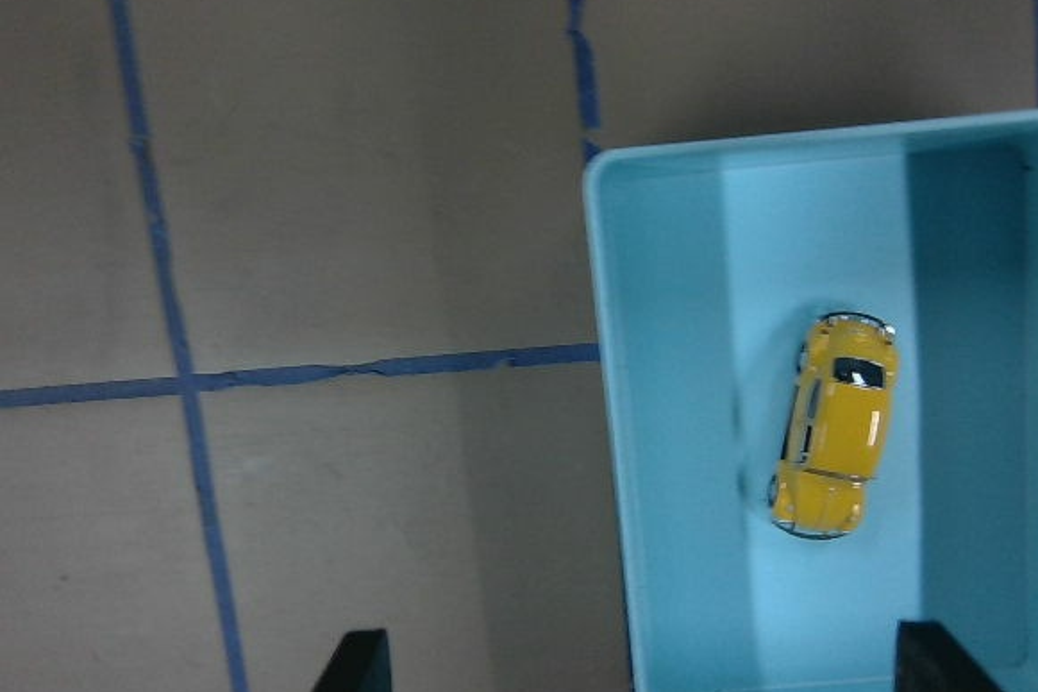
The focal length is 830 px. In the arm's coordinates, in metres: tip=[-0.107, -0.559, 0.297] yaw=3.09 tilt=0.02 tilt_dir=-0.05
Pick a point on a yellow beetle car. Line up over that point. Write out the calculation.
Yellow beetle car: at (847, 363)
Where the gripper would land: (612, 429)
Error right in the image ≈ 0.120 m
Error up in the image ≈ 0.016 m
Image right, in the arm's axes = (cos(yaw), sin(yaw)) = (cos(3.09), sin(3.09)) = (-0.999, 0.052)
Image up, in the arm's axes = (-sin(yaw), cos(yaw)) = (-0.052, -0.999)
Move = error right × image right + error up × image up = 0.120 × (-0.999, 0.052) + 0.016 × (-0.052, -0.999) = (-0.121, -0.010) m
New position = tip + move = (-0.107, -0.559) + (-0.121, -0.010) = (-0.228, -0.569) m
Distance to move = √((-0.121)² + (-0.010)²) = 0.121 m
Lined up before moving (within 0.02 m)? 0.121 ≥ 0.02, so no
